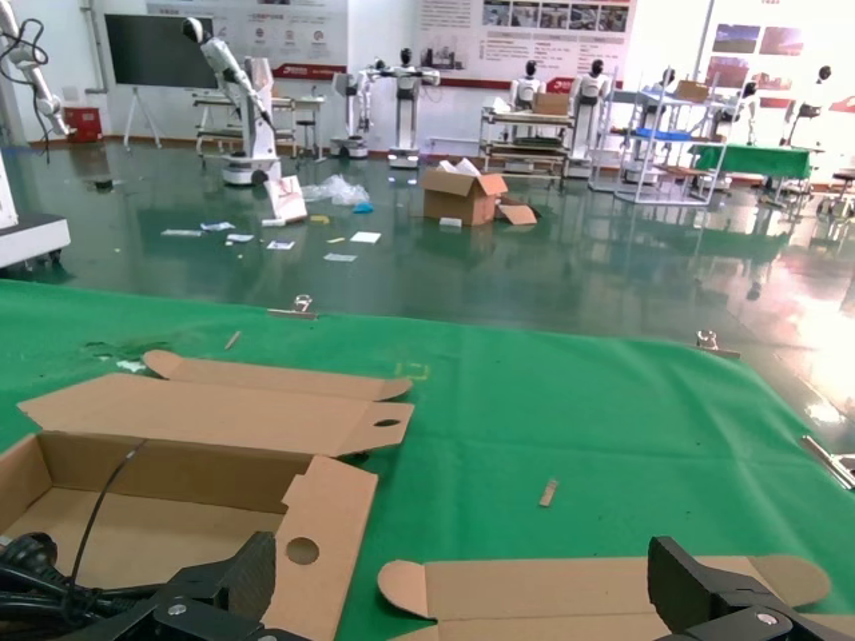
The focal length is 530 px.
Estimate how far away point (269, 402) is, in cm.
53.1
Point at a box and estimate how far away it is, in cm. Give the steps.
Position in the image: (461, 196)
Edges: (425, 195), (494, 201)
Size in pixels = sqrt((494 - 425)^2 + (201 - 195)^2) = 69 px
True size: about 55.1 cm
Distance from the camera = focal length * true size / size in pixels = 530 * 55.1 / 69 = 423.2 cm
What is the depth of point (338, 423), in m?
0.487
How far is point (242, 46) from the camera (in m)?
5.406
